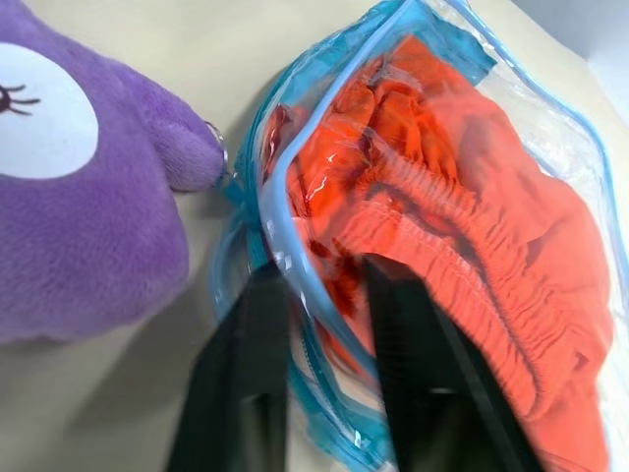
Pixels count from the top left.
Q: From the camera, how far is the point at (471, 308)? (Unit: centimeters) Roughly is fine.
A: Roughly 13 cm.
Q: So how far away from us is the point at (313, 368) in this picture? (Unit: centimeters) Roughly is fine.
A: Roughly 10 cm.
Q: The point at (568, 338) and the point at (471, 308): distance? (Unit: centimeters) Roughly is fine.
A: Roughly 5 cm.
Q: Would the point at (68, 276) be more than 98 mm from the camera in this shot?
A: No.
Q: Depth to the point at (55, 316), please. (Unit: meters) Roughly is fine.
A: Roughly 0.08 m.
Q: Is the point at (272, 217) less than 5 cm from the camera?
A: No.
